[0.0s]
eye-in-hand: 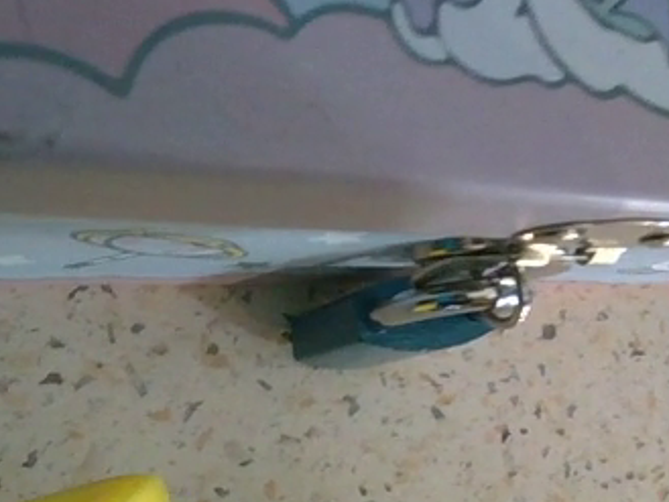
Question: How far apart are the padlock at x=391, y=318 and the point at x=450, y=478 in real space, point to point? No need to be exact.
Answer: 46 mm

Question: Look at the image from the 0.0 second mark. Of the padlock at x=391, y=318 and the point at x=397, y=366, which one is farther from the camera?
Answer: The point at x=397, y=366

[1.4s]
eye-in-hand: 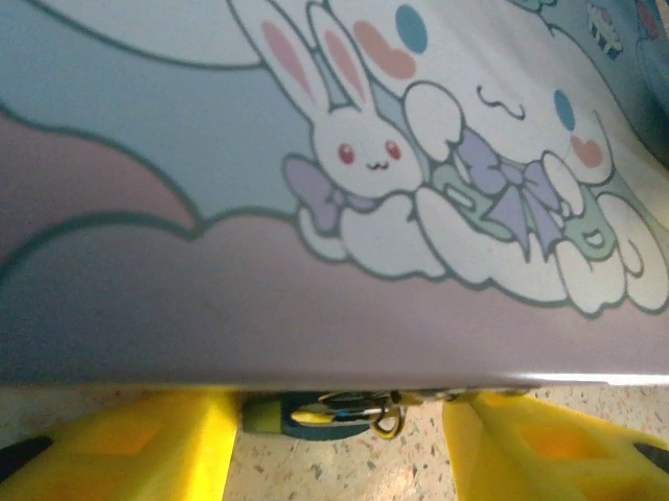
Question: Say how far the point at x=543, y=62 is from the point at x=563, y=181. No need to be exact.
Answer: 24 mm

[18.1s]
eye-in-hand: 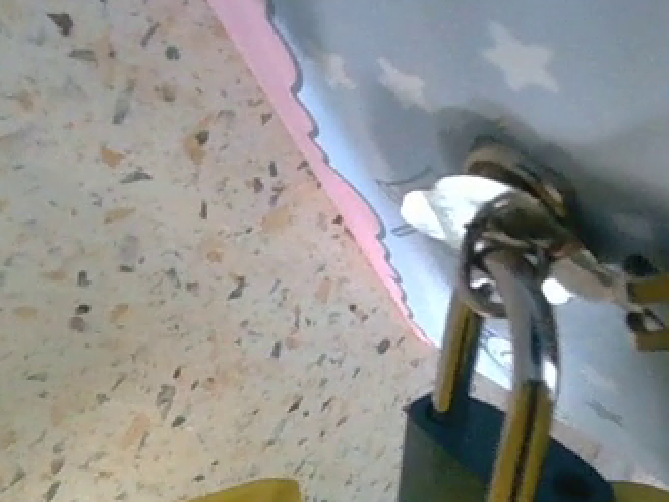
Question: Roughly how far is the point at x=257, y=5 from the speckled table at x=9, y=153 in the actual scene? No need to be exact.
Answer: 31 mm

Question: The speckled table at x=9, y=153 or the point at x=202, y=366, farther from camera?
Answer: The point at x=202, y=366

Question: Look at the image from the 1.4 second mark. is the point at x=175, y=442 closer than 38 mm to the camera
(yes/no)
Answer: No

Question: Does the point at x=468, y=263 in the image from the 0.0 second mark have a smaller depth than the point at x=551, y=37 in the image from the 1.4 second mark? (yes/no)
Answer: No

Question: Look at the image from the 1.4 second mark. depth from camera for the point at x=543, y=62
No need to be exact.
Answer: 72 mm

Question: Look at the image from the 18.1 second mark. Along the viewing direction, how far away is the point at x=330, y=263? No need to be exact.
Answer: 130 mm

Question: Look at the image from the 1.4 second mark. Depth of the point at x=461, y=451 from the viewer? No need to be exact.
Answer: 82 mm

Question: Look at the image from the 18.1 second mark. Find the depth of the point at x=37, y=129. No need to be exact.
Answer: 84 mm

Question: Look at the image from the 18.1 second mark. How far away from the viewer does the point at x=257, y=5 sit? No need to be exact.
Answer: 90 mm

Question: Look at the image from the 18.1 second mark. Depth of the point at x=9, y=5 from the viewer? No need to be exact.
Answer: 77 mm

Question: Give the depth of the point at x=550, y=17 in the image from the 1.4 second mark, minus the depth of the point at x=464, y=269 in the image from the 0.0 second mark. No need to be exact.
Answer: -21 mm

